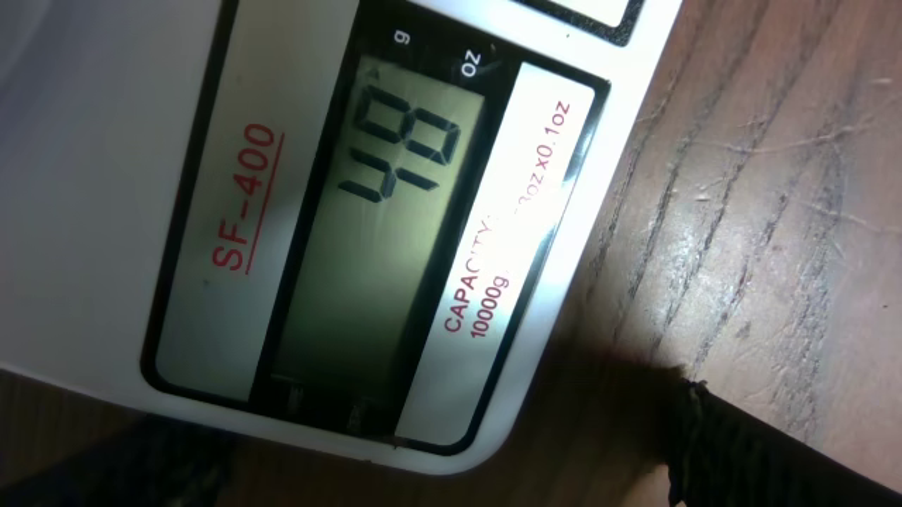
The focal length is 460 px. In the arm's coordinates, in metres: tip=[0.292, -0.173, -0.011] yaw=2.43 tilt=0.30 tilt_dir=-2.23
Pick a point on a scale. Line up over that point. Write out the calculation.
Scale: at (307, 171)
Where the gripper would land: (448, 416)
Gap right in the image ~ -0.022 m
Gap up in the image ~ 0.050 m
Image right, in the arm's axes = (cos(yaw), sin(yaw)) = (cos(2.43), sin(2.43)) = (-0.757, 0.653)
Image up, in the arm's axes = (-sin(yaw), cos(yaw)) = (-0.653, -0.757)
Move = gap right * image right + gap up * image up = -0.022 * (-0.757, 0.653) + 0.050 * (-0.653, -0.757) = (-0.016, -0.052) m
New position = tip + move = (0.292, -0.173) + (-0.016, -0.052) = (0.276, -0.225) m
Distance to move = sqrt((-0.016)**2 + (-0.052)**2) = 0.054 m
Lined up before the move (within 0.02 m)? 0.054 >= 0.02, so no
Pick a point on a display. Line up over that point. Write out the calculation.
Display: at (412, 114)
Where the gripper would land: (448, 416)
Gap right in the image ~ -0.006 m
Gap up in the image ~ 0.059 m
Image right, in the arm's axes = (cos(yaw), sin(yaw)) = (cos(2.43), sin(2.43)) = (-0.757, 0.653)
Image up, in the arm's axes = (-sin(yaw), cos(yaw)) = (-0.653, -0.757)
Move = gap right * image right + gap up * image up = -0.006 * (-0.757, 0.653) + 0.059 * (-0.653, -0.757) = (-0.034, -0.049) m
New position = tip + move = (0.292, -0.173) + (-0.034, -0.049) = (0.258, -0.222) m
Distance to move = sqrt((-0.034)**2 + (-0.049)**2) = 0.060 m
Lined up before the move (within 0.02 m)? 0.060 >= 0.02, so no
